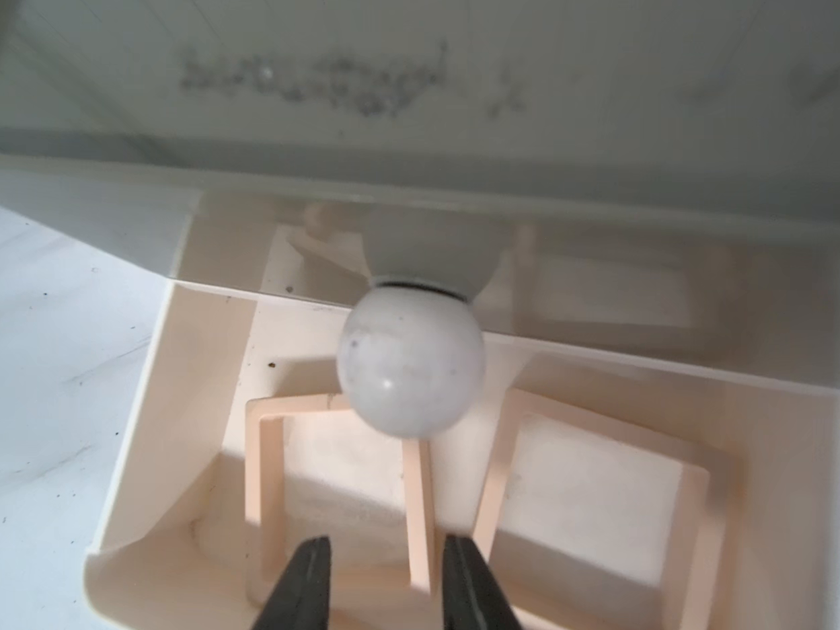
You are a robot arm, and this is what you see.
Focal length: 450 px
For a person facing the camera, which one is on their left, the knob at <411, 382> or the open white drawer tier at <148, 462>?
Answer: The knob.
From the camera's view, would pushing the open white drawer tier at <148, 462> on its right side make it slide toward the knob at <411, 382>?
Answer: No.
